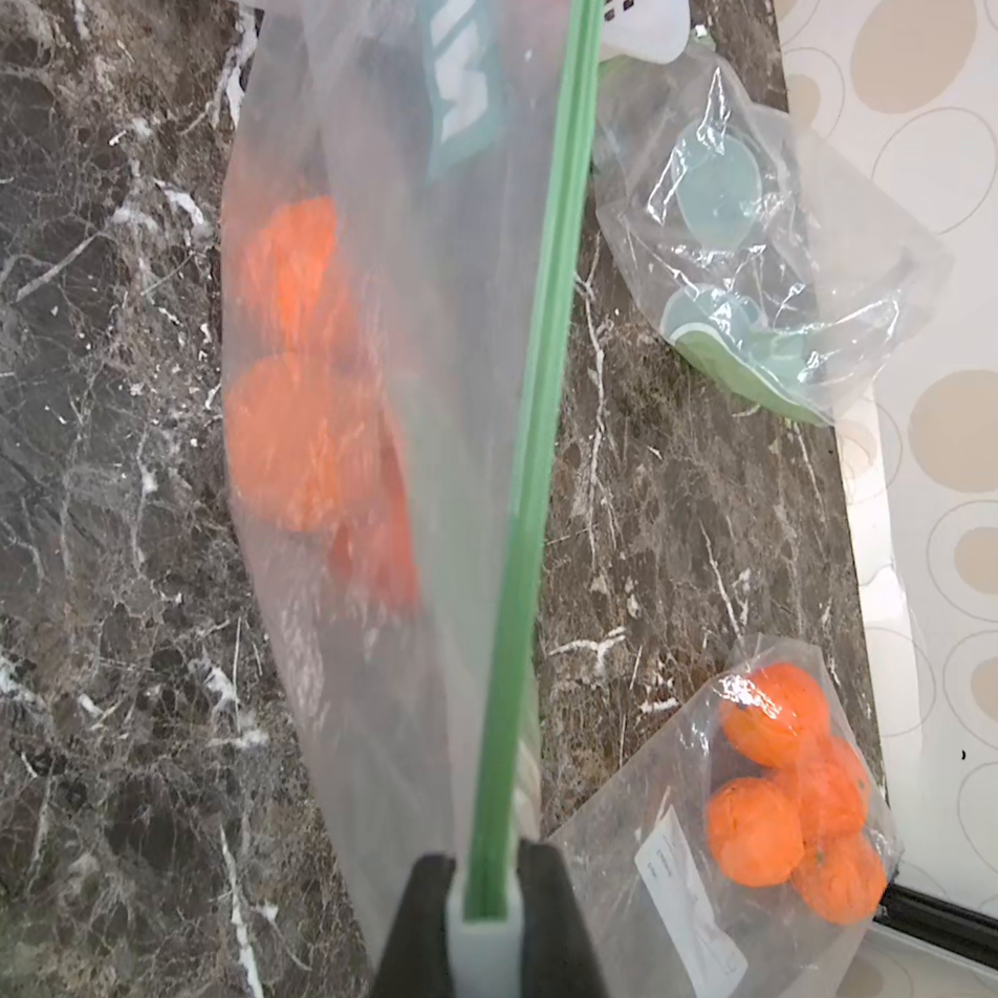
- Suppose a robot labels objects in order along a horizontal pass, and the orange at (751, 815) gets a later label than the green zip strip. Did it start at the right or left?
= left
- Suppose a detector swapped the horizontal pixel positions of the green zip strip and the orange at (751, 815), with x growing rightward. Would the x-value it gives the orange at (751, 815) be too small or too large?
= too small
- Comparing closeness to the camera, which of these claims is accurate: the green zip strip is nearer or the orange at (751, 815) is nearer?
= the green zip strip is nearer
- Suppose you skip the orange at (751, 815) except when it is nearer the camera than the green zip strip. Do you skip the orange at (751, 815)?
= yes
